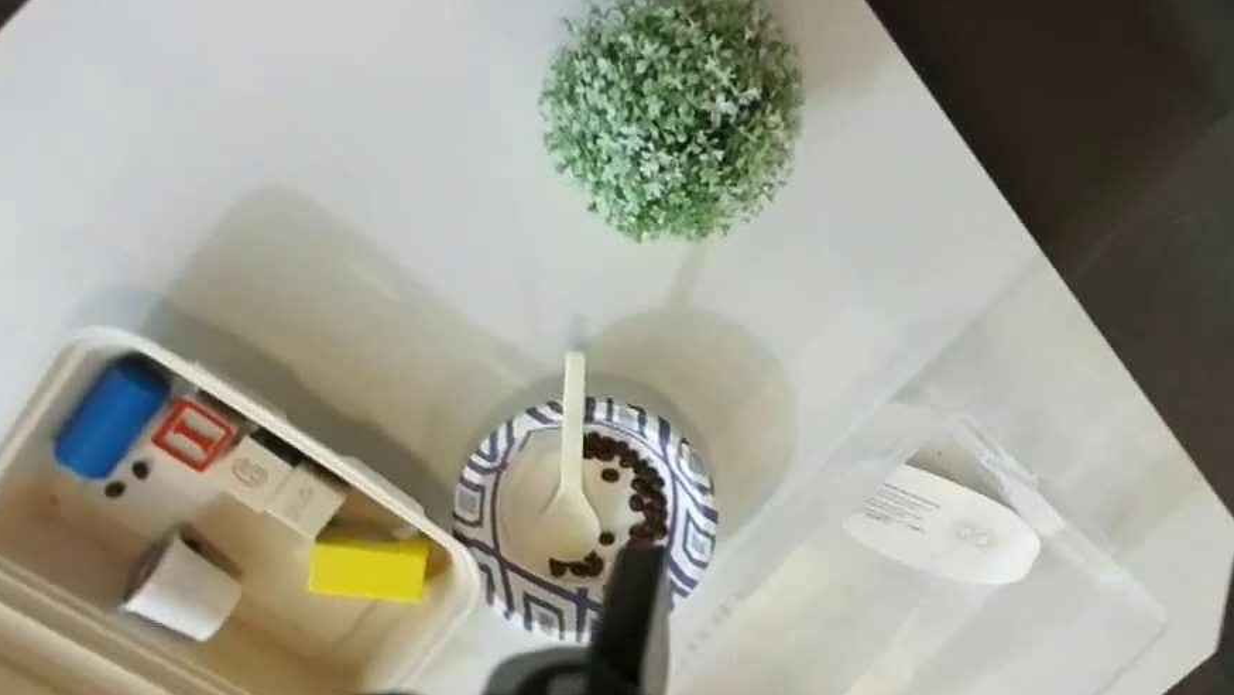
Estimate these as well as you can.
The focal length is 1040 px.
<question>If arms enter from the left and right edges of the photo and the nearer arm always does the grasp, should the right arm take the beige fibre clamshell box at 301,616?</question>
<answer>no</answer>
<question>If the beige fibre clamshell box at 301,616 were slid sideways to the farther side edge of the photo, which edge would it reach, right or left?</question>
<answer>right</answer>
